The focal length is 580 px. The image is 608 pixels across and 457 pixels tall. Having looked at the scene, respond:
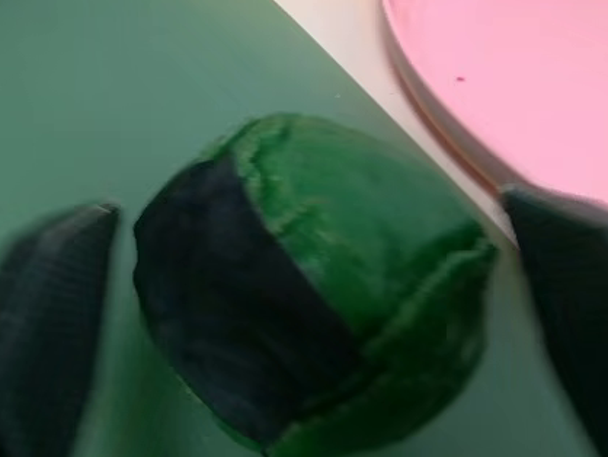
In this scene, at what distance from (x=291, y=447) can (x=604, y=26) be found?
8.45 inches

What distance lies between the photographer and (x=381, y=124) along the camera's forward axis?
173 mm

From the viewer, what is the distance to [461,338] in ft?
0.27

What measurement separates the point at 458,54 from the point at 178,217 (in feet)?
0.47

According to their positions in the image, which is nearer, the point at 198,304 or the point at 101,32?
the point at 198,304

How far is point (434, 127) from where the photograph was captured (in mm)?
180

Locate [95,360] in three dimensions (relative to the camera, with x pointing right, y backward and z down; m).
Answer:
(-0.031, -0.085, 0.020)

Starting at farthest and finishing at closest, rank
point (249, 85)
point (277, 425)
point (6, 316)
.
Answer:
point (249, 85) → point (277, 425) → point (6, 316)

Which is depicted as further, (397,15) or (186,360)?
(397,15)

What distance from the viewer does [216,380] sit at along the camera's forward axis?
0.09m

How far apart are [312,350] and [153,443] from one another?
44 mm

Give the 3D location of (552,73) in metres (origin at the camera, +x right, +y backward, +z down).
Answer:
(0.086, -0.204, -0.054)

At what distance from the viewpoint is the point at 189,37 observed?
0.18 meters

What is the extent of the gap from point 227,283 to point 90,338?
22mm

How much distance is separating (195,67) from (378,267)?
0.385 feet

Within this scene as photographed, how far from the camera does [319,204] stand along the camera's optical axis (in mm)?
81

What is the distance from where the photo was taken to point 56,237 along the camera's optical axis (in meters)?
0.07

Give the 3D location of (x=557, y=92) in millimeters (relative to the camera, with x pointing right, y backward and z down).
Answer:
(85, -197, -46)

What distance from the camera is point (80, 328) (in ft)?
0.26

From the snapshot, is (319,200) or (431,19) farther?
(431,19)

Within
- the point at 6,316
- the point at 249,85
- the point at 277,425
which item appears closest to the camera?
the point at 6,316

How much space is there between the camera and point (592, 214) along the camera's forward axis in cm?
8.5
